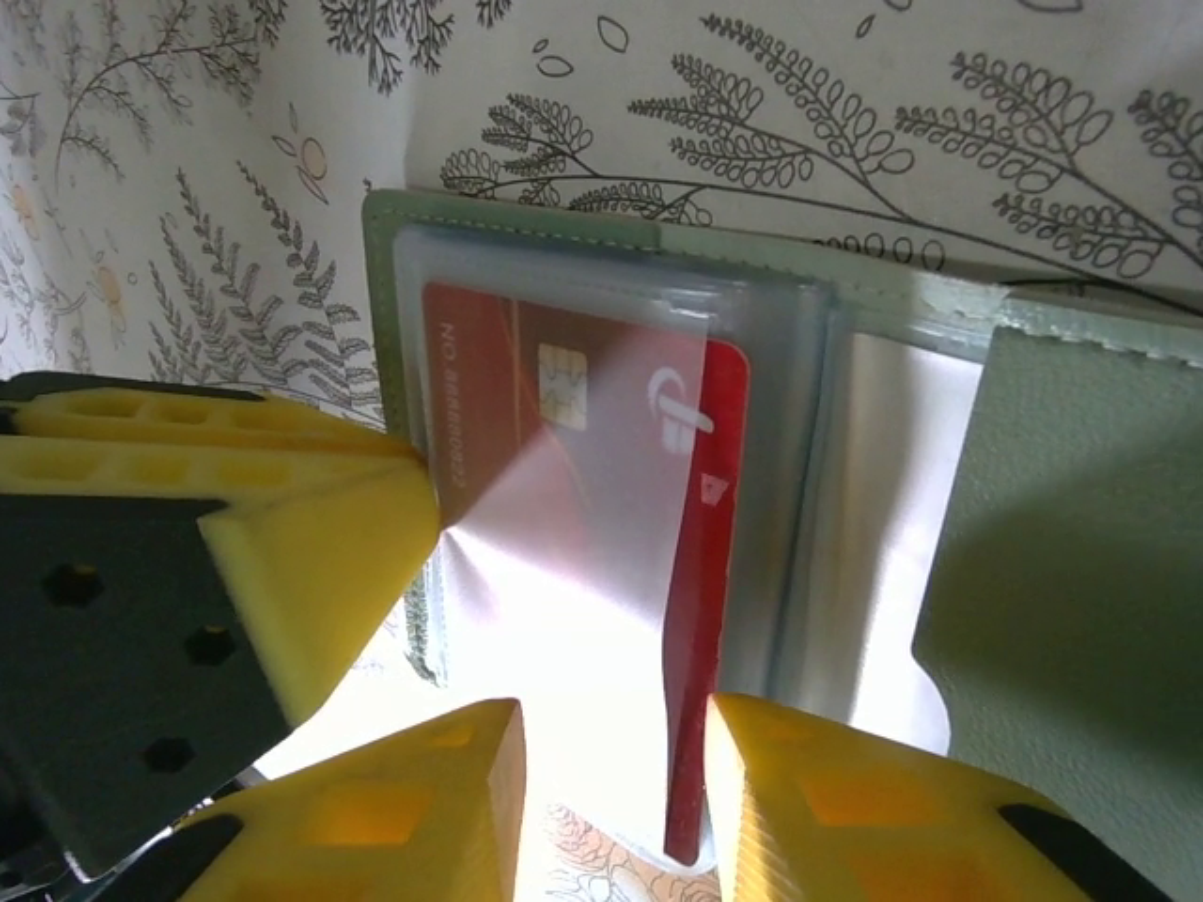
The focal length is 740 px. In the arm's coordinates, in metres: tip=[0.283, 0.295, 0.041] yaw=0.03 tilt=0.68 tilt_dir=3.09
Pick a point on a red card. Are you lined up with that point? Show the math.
Red card: at (564, 404)
Spot straight below the gripper: (682, 668)
Gap right in the image ≈ -0.019 m
Gap up in the image ≈ 0.036 m
Image right, in the arm's axes = (cos(yaw), sin(yaw)) = (cos(0.03), sin(0.03)) = (1.000, 0.030)
Image up, in the arm's axes = (-sin(yaw), cos(yaw)) = (-0.030, 1.000)
Move = gap right · image right + gap up · image up = -0.019 · (1.000, 0.030) + 0.036 · (-0.030, 1.000) = (-0.020, 0.035) m
Target = tip + move = (0.283, 0.295) + (-0.020, 0.035) = (0.263, 0.330) m
Distance to move = √((-0.020)² + 0.035²) = 0.040 m
Lined up (within 0.02 m)? 0.040 ≥ 0.02, so no
